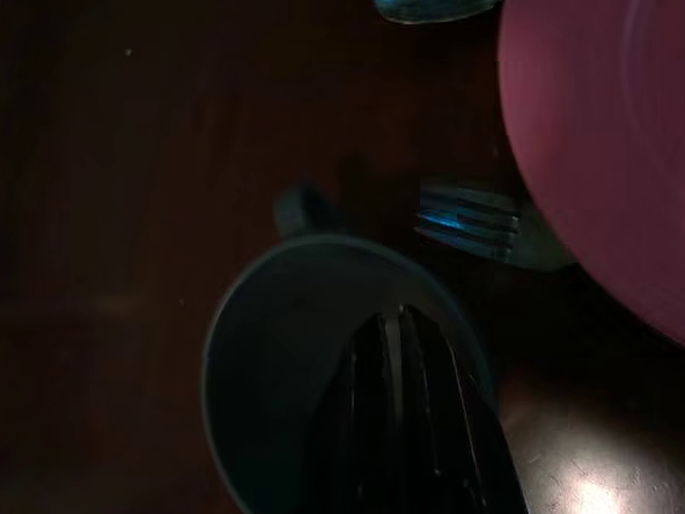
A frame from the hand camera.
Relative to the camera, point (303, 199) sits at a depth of 15.3 cm.
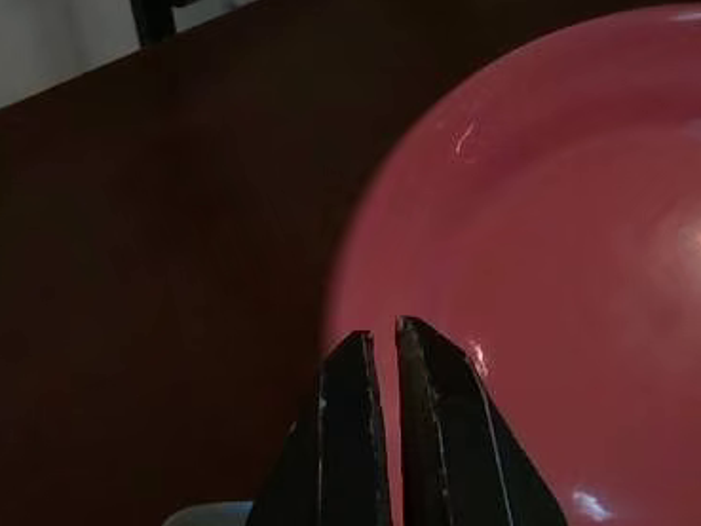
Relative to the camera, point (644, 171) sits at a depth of 21.1 cm.
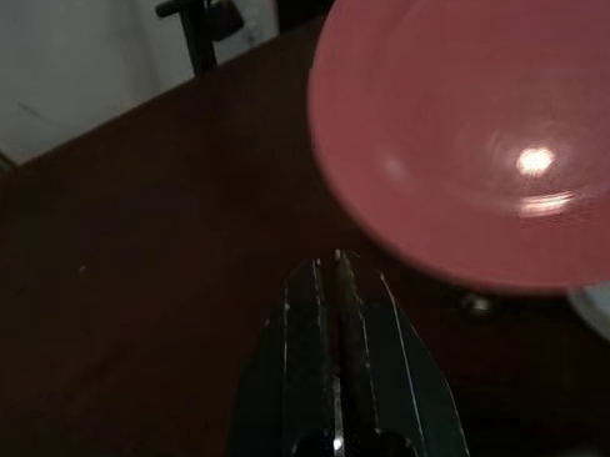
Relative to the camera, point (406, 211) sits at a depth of 25.6 cm.
